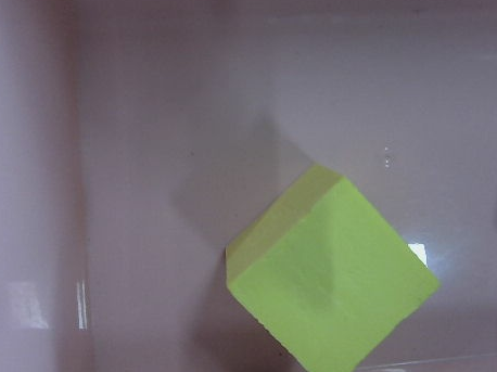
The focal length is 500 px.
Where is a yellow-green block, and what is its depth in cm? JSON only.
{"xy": [320, 269], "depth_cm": 19.7}
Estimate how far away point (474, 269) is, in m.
0.27
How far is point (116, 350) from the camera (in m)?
0.25
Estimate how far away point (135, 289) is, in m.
0.25
